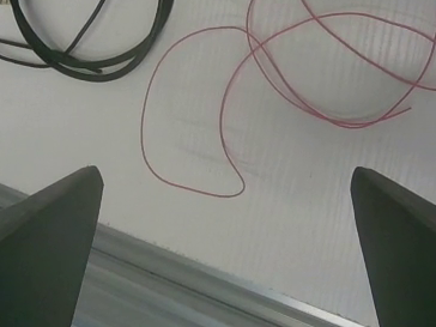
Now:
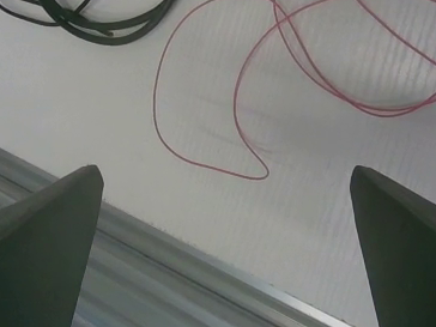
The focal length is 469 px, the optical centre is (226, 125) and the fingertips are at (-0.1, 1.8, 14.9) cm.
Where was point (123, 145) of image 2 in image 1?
[116, 172]
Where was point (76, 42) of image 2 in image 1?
[67, 81]
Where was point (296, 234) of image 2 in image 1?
[287, 239]
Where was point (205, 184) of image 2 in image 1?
[193, 201]
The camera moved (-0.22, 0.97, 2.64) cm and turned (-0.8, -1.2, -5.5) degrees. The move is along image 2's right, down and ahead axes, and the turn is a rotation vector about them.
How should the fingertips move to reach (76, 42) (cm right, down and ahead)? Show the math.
Match in image 1: (67, 81)
Lens distortion: small
Corrected for the turn = (67, 81) rotated by (0.8, 1.2, 5.5) degrees = (83, 60)
Shift in y = 60 − 42 = 18 px
Pixels from centre = 60 − 125 = -65 px
Depth = (focal length × move down − pixels from centre × move ahead) ÷ shift = (469 × 0.97 − (-65) × 2.64) ÷ 18 = (454.93 − (-171.6)) ÷ 18 = 626.53 ÷ 18 = 34.8 cm
Right of the camera = (x − centre x) × depth ÷ focal length = (76 − 226) × 34.8 ÷ 469 = -11.1 cm
Down from the camera = (y − centre y) × depth ÷ focal length = (42 − 125) × 34.8 ÷ 469 = -6.2 cm
From the fingertips = (right, down, depth) − fingertips = (-11.1, -6.2, 34.8) − (-0.1, 1.8, 14.9) = (-11.0, -8.0, 19.9) cm
Is that point where the fingertips would close? no
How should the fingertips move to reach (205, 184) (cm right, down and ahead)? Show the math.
Match in image 1: (193, 201)
Lens distortion: small
Corrected for the turn = (193, 201) rotated by (0.8, 1.2, 5.5) degrees = (196, 191)
Shift in x = 196 − 205 = -9 px, too small to triangulate
Depth by eye ≈ 30.9 cm
Right of the camera = (x − centre x) × depth ÷ focal length = (205 − 226) × 30.9 ÷ 469 = -1.4 cm
Down from the camera = (y − centre y) × depth ÷ focal length = (184 − 125) × 30.9 ÷ 469 = 3.9 cm
From the fingertips = (right, down, depth) − fingertips = (-1.4, 3.9, 30.9) − (-0.1, 1.8, 14.9) = (-1.3, 2.1, 16.0) cm
Is that point where the fingertips would close? no
